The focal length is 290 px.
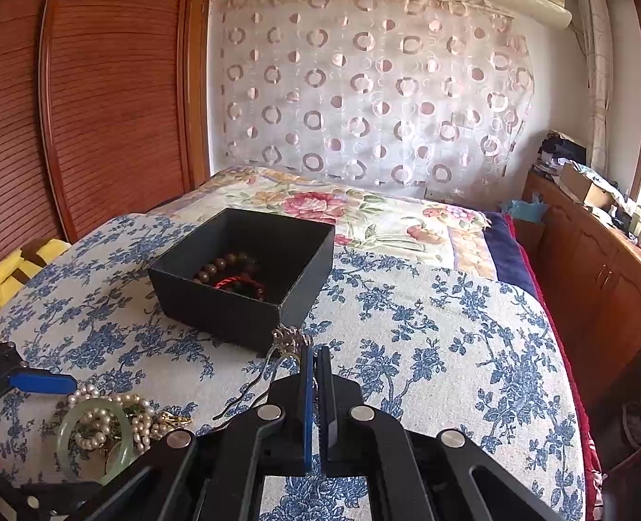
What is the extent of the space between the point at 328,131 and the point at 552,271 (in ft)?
5.674

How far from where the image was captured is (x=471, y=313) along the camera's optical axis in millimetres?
263

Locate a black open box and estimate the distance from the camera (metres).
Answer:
(246,273), 0.285 metres

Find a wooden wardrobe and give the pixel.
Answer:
(59, 109)

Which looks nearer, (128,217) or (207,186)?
(128,217)

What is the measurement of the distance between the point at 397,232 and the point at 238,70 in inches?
70.84

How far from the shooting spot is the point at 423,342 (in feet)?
0.762

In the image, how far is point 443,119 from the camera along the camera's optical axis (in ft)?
5.504

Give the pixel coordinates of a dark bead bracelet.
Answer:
[221, 265]

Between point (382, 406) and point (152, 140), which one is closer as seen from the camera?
point (382, 406)

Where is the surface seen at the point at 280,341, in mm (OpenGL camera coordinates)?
(-20, -40, -139)

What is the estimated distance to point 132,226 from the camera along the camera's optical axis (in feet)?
1.305

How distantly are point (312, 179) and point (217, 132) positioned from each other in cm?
124.6

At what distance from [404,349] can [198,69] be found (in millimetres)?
2404

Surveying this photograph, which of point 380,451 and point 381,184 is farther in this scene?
point 381,184

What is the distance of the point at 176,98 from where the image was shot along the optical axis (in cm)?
106.4

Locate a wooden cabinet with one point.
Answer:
(597, 273)

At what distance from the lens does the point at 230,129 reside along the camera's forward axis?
82.17 inches

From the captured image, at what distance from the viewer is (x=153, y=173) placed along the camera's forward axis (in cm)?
107.4

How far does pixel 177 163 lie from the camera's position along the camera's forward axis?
120.9cm

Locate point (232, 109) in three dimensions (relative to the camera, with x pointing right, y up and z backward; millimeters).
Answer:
(-686, 1214, -1992)

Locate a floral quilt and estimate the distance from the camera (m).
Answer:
(363, 212), 1.169 m
